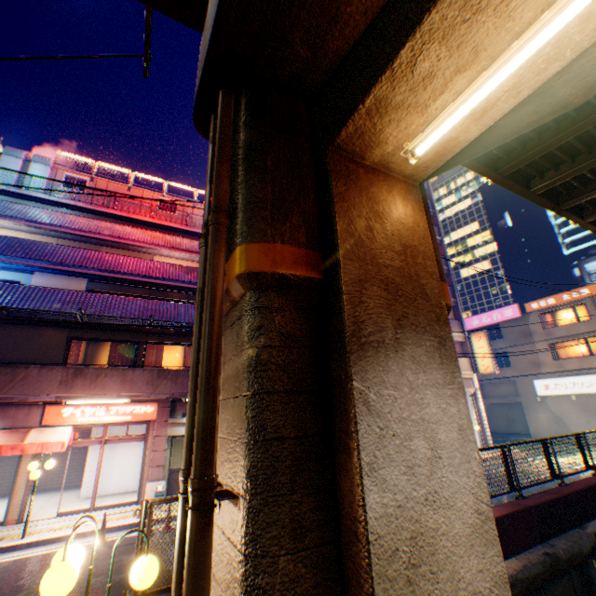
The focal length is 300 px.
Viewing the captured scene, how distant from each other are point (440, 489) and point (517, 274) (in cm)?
6851

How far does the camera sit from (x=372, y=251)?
3.30 meters

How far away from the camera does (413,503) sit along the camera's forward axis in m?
2.50

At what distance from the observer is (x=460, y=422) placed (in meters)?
3.07

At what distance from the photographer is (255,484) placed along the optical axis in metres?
2.43

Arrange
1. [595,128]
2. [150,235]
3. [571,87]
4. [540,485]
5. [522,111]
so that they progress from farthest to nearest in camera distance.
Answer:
1. [150,235]
2. [540,485]
3. [595,128]
4. [522,111]
5. [571,87]

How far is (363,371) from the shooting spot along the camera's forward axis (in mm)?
2707

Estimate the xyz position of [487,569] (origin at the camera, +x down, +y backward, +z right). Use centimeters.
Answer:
(239, -262, 167)

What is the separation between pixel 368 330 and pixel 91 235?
1985cm

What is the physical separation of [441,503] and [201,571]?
205 cm

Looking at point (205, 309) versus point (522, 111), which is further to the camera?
point (522, 111)

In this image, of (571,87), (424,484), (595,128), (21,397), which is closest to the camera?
(424,484)

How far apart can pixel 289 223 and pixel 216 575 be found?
11.5ft

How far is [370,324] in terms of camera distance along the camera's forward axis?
115 inches

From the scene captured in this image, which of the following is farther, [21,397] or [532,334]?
[532,334]

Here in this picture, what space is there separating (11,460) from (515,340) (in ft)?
133

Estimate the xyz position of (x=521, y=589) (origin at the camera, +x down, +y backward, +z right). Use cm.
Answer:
(576, -590, 443)

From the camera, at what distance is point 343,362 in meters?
2.78

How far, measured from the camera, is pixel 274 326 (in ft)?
9.51

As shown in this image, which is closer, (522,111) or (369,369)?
(369,369)

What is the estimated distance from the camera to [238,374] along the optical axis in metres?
2.96

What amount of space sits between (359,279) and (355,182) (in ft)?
4.24

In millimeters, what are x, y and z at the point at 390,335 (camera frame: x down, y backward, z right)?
(381, -3010, 936)
